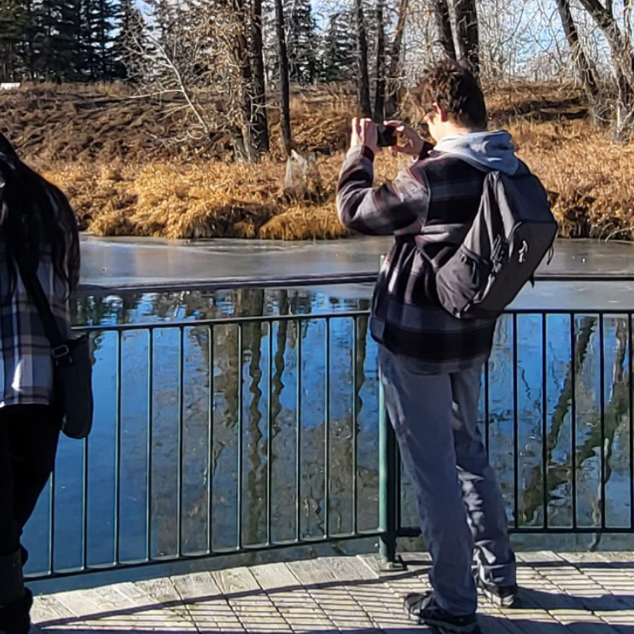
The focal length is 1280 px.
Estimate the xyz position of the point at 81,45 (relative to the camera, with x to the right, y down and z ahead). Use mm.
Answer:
(-11704, -13504, 63091)

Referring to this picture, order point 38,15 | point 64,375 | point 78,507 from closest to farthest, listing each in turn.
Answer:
point 64,375
point 78,507
point 38,15

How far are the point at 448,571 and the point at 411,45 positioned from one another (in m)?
25.6

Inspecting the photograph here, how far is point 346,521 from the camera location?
320 inches

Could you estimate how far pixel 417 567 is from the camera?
4874 mm

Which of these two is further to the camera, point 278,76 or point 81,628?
point 278,76

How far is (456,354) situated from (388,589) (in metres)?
1.11

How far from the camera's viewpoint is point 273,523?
8017 mm

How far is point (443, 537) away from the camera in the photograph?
4.05 m

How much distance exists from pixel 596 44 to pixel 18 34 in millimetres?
38031

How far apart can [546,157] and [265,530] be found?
18678mm

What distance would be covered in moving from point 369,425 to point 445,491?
6328 mm

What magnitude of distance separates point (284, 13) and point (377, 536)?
2870cm

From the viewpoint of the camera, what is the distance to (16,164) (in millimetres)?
3581

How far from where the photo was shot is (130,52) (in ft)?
137

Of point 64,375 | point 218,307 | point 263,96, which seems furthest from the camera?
point 263,96

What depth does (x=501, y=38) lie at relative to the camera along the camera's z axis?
26229 mm

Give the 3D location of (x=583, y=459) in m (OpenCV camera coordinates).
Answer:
(1.98, 1.07, 9.90)

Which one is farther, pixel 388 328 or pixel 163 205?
pixel 163 205

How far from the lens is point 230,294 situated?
696 inches

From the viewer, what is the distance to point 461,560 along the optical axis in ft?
13.4

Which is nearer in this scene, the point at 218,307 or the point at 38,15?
the point at 218,307

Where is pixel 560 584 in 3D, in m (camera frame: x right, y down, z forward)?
(0.87, 0.97, 4.74)
